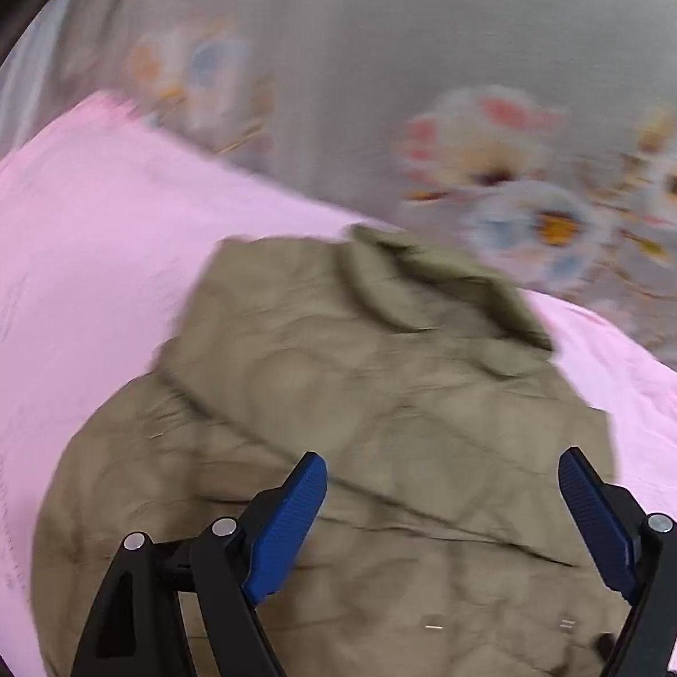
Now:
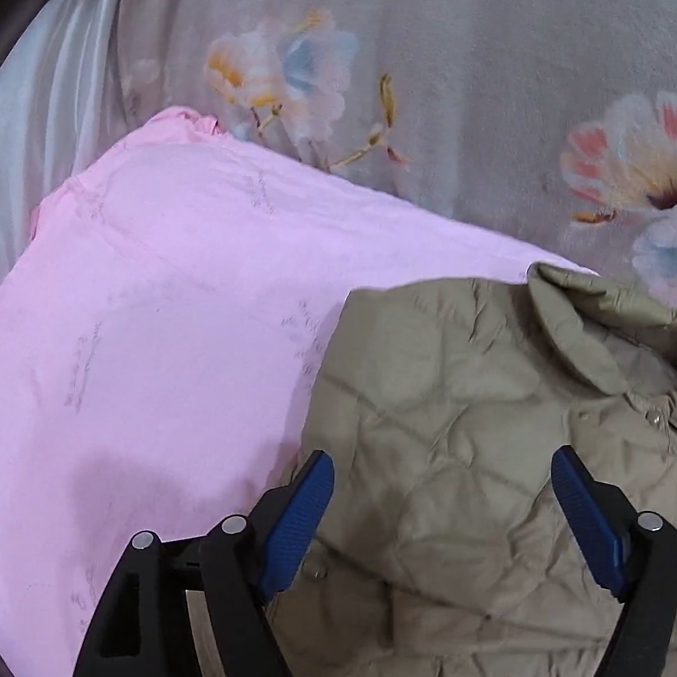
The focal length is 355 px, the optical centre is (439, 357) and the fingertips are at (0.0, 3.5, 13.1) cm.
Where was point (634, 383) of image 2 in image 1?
[441, 327]
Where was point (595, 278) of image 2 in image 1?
[402, 236]
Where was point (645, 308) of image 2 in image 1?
[451, 261]
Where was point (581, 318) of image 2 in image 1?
[396, 272]
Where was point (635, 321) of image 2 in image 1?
[444, 273]
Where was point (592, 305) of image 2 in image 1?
[402, 258]
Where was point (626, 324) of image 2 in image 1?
[437, 277]
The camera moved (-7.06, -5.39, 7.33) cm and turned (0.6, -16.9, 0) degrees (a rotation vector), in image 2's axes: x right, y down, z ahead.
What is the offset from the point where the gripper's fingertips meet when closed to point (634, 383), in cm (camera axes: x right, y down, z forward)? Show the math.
In image 1: (441, 327)
Lens distortion: too large to triangulate
Estimated depth ≈ 29.6 cm
Right of the camera ≈ 18.2 cm
Down from the camera ≈ 2.5 cm
From the fingertips = (right, down, depth) − fingertips = (18.2, 2.5, 29.6) − (0.0, 3.5, 13.1) = (18.2, -1.0, 16.5) cm
If I closed now, would that point be between the fingertips? no
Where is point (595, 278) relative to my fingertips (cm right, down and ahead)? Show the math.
In image 1: (402, 236)
Lens distortion: too large to triangulate
Estimated depth ≈ 29.0 cm
Right of the camera ≈ 13.9 cm
Down from the camera ≈ -7.0 cm
From the fingertips = (right, down, depth) − fingertips = (13.9, -7.0, 29.0) − (0.0, 3.5, 13.1) = (13.9, -10.5, 15.9) cm
If I closed now, would that point be between the fingertips? no
